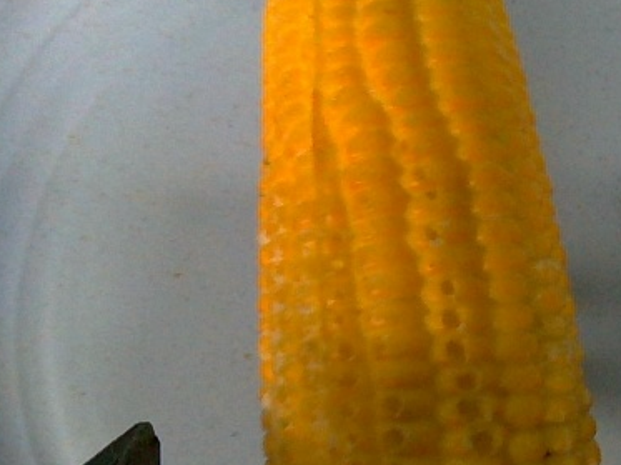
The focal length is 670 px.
In the wrist-mounted camera's frame, is an up or a down shift needed to point at the corn at pixel (418, 297)? Answer: Up, in its own frame.
